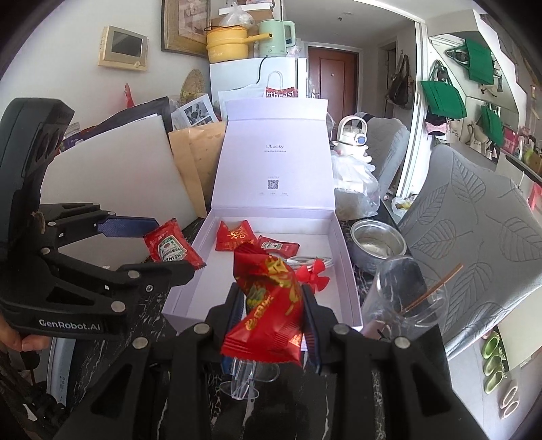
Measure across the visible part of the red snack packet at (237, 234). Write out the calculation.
Actual span ~ 6.7 cm
Endpoints: (216, 236), (254, 234)
Span in the image = sqrt((254 - 216)**2 + (236 - 234)**2) = 38 px
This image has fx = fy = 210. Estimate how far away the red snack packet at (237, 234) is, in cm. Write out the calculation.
Depth = focal length * actual span / span in the image = 210 * 6.7 / 38 = 37.0 cm
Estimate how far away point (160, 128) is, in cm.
33.4
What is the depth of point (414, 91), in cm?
119.3
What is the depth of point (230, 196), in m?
0.37
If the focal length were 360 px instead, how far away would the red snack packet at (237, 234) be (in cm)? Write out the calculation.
Depth = focal length * actual span / span in the image = 360 * 6.7 / 38 = 63.5 cm
